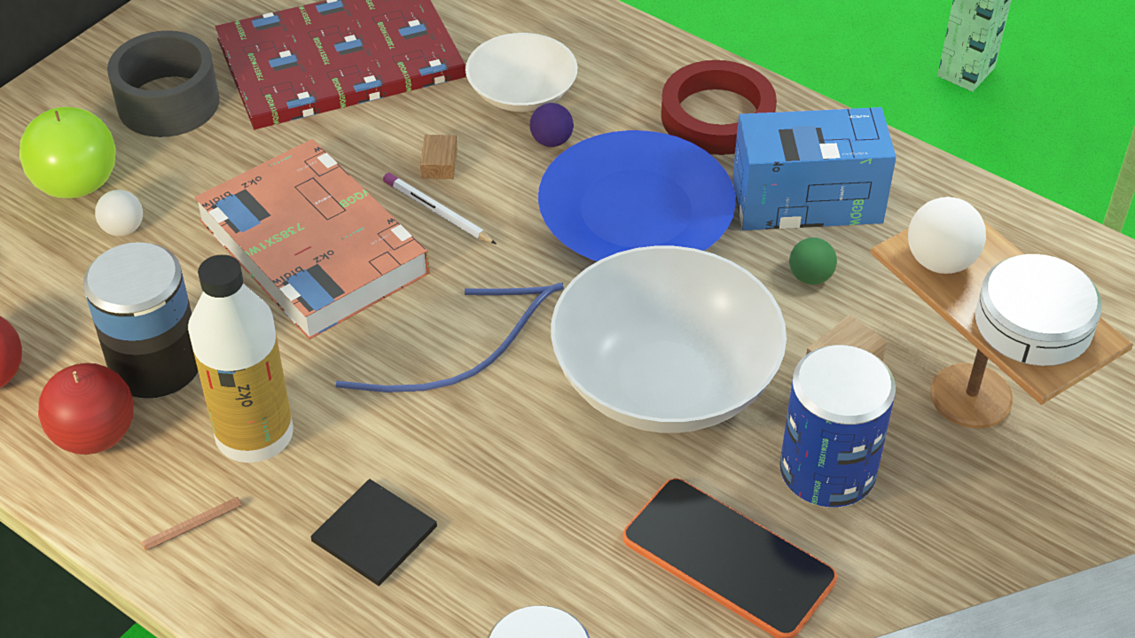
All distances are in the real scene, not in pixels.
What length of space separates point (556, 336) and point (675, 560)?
0.203m

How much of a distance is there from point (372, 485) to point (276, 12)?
577 millimetres

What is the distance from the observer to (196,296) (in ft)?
4.772

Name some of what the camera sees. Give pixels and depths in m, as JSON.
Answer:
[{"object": "can", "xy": [1037, 310], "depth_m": 1.233}, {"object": "bowl", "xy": [521, 71], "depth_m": 1.644}]

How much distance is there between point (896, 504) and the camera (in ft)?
4.307

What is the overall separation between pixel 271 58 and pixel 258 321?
0.464m

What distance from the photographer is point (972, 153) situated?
2888 mm

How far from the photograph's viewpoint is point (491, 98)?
1.578m

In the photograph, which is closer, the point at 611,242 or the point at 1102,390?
the point at 1102,390

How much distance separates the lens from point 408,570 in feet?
4.175

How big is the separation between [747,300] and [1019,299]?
236 millimetres

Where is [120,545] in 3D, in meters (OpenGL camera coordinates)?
(-0.332, -0.168, -1.287)

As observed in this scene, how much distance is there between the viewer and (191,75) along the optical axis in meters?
1.637

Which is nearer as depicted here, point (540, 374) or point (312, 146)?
point (540, 374)

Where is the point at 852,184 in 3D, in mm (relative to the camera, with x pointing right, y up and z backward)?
(242, 114, -1475)

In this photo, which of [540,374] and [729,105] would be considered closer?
[540,374]

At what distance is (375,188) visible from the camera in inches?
60.72

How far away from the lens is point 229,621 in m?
1.243
